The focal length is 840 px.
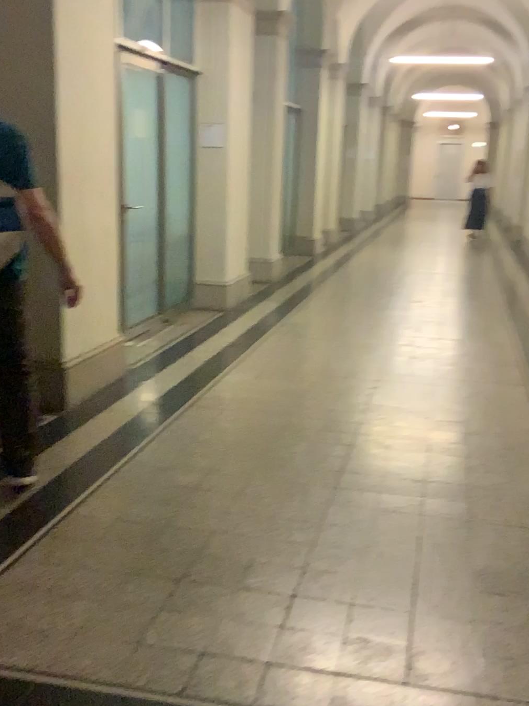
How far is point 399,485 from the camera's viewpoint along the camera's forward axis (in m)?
3.80

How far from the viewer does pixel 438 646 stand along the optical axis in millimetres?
2543

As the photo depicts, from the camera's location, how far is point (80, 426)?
4.40 meters

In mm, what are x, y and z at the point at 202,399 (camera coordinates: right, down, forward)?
(-366, 275, 4956)

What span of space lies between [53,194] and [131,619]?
8.81 feet

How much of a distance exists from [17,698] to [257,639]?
708 mm

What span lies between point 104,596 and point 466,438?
7.69 ft

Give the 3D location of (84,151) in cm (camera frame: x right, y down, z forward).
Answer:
(-101, -113, 471)

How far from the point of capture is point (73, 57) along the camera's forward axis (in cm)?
455

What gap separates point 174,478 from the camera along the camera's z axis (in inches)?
151

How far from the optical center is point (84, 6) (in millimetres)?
4569

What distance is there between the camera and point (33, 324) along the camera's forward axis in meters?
4.47

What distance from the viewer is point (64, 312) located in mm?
4796

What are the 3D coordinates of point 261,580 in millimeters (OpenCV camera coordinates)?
(-10, 797, 2924)

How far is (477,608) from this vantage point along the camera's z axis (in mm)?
2774
